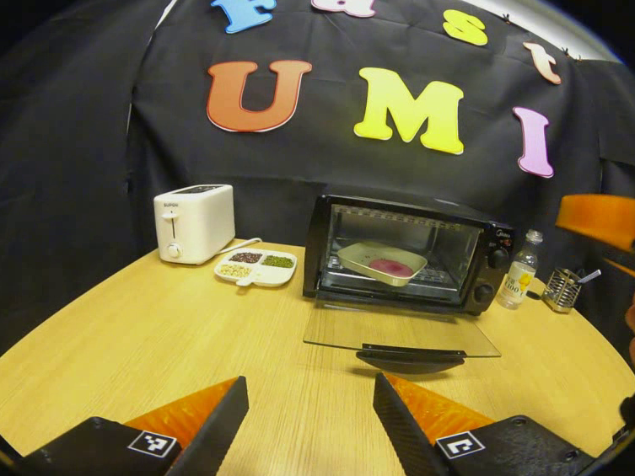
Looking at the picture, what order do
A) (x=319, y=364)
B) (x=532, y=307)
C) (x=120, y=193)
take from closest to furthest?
(x=319, y=364) → (x=532, y=307) → (x=120, y=193)

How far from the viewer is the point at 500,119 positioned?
66.7 centimetres

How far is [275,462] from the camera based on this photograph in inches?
6.31

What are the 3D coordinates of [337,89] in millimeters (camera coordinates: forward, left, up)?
(687, -60, 504)

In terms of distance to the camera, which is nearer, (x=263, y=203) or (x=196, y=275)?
(x=196, y=275)

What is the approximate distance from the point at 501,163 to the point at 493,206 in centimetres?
16.9

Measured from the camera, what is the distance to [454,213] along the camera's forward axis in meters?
0.407

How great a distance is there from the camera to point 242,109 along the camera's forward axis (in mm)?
705

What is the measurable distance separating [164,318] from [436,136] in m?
0.856

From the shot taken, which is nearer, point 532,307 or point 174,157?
point 532,307

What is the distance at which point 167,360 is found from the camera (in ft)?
0.894

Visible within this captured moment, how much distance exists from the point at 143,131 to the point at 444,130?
936 mm

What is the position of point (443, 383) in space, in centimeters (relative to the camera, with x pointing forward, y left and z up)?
(27.7, -16.8, -21.2)

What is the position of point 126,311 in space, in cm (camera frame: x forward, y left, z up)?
(34.9, 31.7, -12.7)

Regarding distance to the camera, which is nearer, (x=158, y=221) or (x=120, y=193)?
(x=158, y=221)

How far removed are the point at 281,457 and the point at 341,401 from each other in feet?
0.351

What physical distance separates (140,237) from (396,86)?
0.989 m

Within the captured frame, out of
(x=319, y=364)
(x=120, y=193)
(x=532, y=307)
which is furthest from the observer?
(x=120, y=193)

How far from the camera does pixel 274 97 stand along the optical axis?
697 millimetres

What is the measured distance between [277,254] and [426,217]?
1.169 ft

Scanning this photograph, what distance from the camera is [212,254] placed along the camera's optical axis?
58.1cm

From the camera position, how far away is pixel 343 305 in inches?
18.30

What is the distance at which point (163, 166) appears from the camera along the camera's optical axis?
0.741 m
